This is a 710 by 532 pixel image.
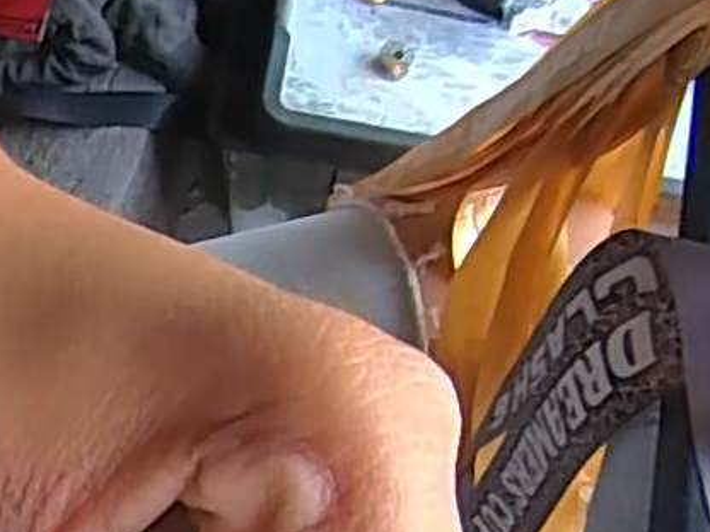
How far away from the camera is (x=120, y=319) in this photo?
10.1 cm

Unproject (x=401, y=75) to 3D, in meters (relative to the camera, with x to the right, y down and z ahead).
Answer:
(0.025, -0.109, 0.631)

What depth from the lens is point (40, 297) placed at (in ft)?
0.340

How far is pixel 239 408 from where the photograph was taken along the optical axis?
0.094 m

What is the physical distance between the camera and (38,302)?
0.103 metres

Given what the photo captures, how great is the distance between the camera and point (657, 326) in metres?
0.259

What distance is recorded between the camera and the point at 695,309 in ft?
0.813

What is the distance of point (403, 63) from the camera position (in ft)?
2.061

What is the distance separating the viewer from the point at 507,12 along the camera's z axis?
643 mm

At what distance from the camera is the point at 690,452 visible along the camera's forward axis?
0.784 ft
